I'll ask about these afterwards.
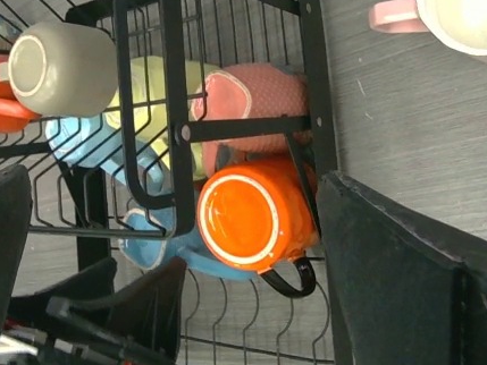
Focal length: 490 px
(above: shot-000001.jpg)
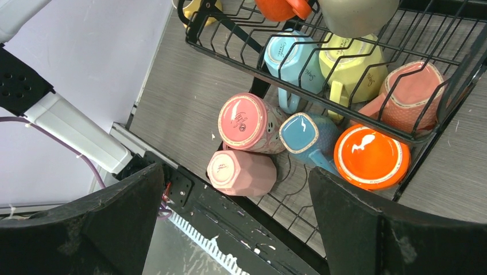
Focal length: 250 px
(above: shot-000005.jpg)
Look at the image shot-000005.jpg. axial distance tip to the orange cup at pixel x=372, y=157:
90 mm.
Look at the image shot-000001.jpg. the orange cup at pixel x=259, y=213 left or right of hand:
Right.
